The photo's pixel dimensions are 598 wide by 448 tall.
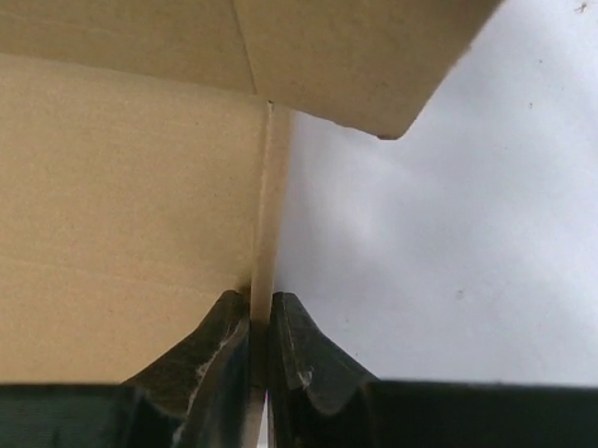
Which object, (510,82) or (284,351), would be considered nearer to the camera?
(284,351)

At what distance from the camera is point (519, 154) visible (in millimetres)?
129

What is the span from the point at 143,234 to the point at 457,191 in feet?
0.291

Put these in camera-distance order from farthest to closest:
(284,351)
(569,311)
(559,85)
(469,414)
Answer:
(569,311)
(559,85)
(284,351)
(469,414)

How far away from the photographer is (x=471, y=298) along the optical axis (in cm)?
14.5

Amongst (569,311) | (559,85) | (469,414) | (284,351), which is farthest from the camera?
(569,311)

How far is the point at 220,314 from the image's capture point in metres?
0.114

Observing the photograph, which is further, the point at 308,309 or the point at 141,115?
the point at 308,309

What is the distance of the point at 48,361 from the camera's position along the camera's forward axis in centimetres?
16.5

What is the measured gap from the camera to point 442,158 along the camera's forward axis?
0.432 feet

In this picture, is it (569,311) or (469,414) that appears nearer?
(469,414)

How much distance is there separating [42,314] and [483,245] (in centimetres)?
13.9

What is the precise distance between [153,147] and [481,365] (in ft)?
0.383

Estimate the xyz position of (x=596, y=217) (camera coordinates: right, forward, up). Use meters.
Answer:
(0.077, 0.133, 0.002)

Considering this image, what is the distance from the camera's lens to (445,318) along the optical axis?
0.488 feet

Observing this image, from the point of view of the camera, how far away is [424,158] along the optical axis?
13.2cm

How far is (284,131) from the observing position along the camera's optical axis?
0.416 ft

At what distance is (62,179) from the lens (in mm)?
139

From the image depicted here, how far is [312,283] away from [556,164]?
72 mm

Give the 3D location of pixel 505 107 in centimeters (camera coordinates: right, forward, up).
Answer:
(5.1, 12.5, 2.8)

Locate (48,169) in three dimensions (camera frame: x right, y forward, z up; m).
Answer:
(-0.072, 0.139, 0.016)
